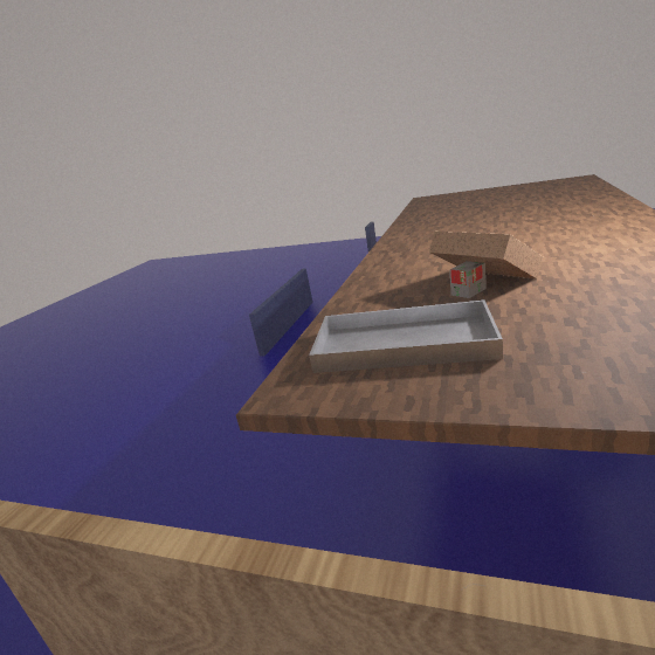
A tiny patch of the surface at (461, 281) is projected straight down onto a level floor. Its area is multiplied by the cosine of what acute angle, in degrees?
About 90°
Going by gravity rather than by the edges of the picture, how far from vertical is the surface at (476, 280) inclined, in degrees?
About 0°
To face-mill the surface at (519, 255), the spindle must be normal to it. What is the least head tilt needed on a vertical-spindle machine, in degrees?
About 90°
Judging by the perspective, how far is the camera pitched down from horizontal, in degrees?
About 23°
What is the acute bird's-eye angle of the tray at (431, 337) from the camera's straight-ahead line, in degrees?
About 77°
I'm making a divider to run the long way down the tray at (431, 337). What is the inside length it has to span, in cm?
About 28 cm
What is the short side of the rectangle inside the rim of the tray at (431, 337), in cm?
About 15 cm
